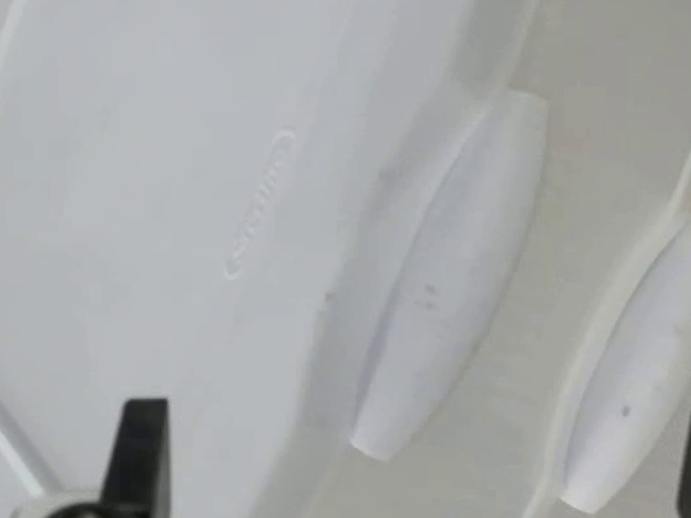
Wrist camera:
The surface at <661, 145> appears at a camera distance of 0.25 meters.
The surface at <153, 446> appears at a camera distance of 0.13 meters.
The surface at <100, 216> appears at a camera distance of 0.33 meters.
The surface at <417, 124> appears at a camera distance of 0.21 meters.
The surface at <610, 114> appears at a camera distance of 0.24 meters.
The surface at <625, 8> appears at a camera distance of 0.24 meters.
